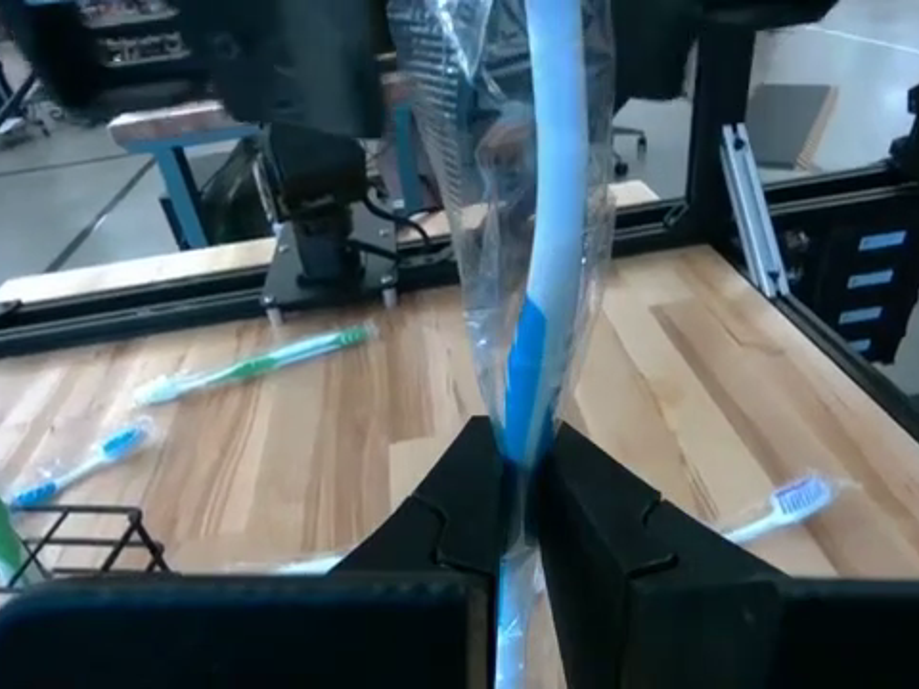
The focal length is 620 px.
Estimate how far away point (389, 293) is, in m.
0.553
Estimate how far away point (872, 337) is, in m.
0.652
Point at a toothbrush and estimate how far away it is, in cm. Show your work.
Position in the image: (179, 385)
Opposite edges: (136, 399), (375, 331)
Size in pixels = √((375 - 136)² + (399 - 331)²) = 248 px
Real size ≈ 19.6 cm
Depth = focal length × real size / size in pixels = 620 × 19.6 / 248 = 49.0 cm
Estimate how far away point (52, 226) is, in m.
3.064
